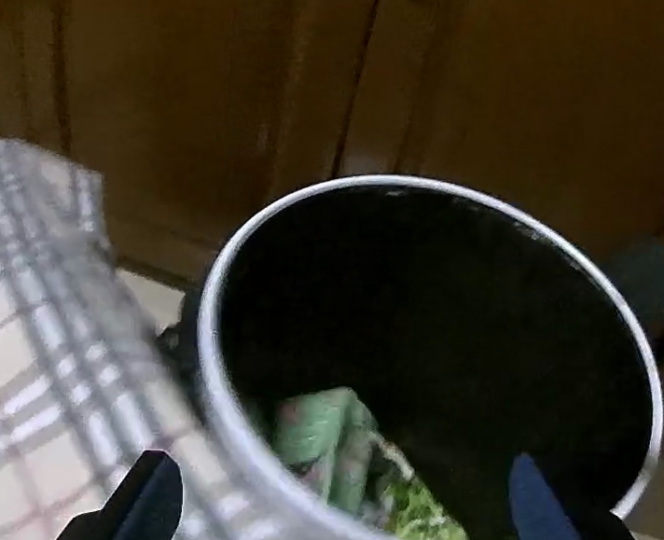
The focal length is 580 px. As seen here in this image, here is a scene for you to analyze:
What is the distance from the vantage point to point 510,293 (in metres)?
0.309

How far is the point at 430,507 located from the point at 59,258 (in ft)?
0.824

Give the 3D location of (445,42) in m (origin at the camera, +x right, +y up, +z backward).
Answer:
(0.108, 0.221, -0.521)

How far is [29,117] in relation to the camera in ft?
2.398

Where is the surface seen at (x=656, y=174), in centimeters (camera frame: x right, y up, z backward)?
(33.7, 10.4, -53.0)

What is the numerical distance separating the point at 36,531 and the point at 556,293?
0.868ft

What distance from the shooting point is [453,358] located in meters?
0.347

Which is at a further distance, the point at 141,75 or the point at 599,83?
the point at 141,75

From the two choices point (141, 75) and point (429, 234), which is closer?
point (429, 234)

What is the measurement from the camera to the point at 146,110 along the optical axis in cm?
67.1

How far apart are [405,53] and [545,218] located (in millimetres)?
237

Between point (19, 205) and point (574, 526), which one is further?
point (19, 205)

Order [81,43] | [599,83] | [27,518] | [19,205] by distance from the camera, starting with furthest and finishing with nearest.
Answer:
[81,43]
[599,83]
[19,205]
[27,518]

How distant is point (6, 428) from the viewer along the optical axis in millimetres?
183

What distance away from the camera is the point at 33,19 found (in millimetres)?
622

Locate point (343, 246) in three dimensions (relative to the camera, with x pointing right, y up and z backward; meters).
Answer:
(0.006, 0.012, -0.299)

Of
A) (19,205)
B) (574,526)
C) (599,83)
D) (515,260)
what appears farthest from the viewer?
(599,83)

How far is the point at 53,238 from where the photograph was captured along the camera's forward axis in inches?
10.17

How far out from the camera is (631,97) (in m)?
0.492

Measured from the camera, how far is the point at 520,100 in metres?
0.535

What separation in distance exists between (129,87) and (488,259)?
53.1 cm

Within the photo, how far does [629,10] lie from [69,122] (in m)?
0.688
